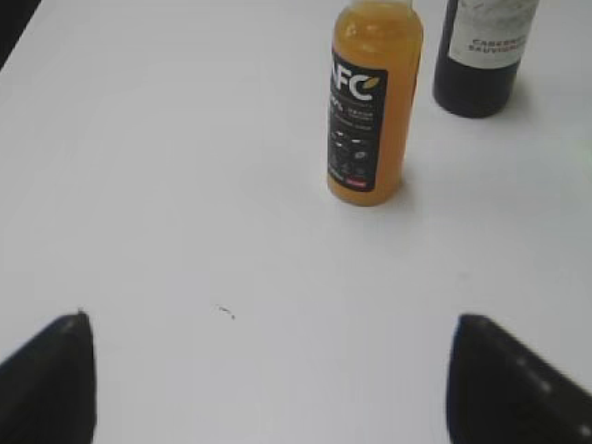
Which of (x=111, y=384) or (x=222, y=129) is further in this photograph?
(x=222, y=129)

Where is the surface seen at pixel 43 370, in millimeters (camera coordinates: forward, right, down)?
(95, -36, 21)

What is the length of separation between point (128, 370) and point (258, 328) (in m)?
0.079

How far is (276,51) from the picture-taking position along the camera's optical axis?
59.5cm

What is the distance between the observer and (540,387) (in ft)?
0.309

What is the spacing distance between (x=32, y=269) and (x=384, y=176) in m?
0.239

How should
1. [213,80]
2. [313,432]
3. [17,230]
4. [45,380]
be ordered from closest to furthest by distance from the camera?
[45,380] < [313,432] < [17,230] < [213,80]

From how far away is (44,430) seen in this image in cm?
9.5

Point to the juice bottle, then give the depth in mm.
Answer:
(374, 69), 381 mm

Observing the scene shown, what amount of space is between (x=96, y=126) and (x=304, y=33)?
0.702 ft

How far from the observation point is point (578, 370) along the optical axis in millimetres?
395

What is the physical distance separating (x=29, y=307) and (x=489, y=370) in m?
0.364

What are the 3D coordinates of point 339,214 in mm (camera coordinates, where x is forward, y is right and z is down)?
(468, 30, -5)

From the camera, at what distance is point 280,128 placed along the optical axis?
0.527 metres

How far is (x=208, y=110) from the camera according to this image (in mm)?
538

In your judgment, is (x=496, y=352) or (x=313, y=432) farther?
(x=313, y=432)

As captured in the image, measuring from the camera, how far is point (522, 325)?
0.413m

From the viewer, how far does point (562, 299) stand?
42.7 centimetres
